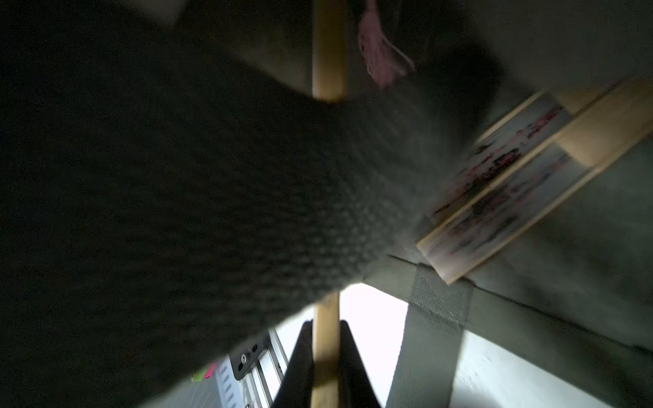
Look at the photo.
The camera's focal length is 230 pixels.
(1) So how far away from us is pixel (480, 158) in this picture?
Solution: From the lens, pixel (480, 158) is about 16.7 cm away.
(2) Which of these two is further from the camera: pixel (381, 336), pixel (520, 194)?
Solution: Comparing pixel (381, 336) with pixel (520, 194), the object at greater depth is pixel (381, 336).
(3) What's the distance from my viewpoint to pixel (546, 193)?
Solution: The camera is separated from pixel (546, 193) by 14.9 cm.
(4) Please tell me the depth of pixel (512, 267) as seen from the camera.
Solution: From where the picture was taken, pixel (512, 267) is about 15.4 cm away.
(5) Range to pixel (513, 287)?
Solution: The estimated depth of pixel (513, 287) from the camera is 15.2 cm.
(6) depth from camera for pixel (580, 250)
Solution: Relative to the camera, pixel (580, 250) sits at a depth of 13.6 cm.
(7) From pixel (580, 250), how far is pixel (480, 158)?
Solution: The Euclidean distance from pixel (580, 250) to pixel (480, 158) measures 7.5 cm.
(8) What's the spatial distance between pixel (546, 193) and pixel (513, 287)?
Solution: The segment joining pixel (546, 193) and pixel (513, 287) has a length of 6.1 cm.
